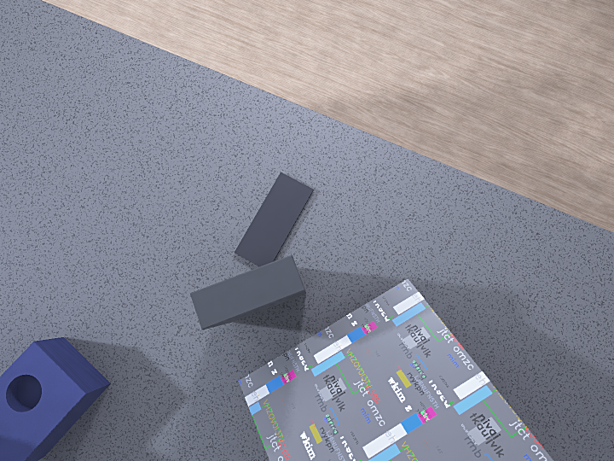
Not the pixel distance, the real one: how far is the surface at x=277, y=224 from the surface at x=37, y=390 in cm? approx. 23.2 centimetres
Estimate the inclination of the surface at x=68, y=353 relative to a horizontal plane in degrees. approx. 90 deg
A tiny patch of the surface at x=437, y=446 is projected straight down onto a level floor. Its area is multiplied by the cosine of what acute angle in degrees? approx. 29 deg
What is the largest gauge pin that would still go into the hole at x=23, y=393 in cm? approx. 2.7 centimetres
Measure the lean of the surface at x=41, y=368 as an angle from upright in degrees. approx. 90 deg
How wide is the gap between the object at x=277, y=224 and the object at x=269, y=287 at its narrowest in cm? approx. 0.6 centimetres
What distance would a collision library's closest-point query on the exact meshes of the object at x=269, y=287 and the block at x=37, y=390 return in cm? approx. 11.3 centimetres
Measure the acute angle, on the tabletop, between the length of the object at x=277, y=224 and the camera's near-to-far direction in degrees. approx. 30 deg
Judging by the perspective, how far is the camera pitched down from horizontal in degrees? approx. 80 deg
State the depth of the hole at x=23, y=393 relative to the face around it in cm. approx. 1.3 centimetres
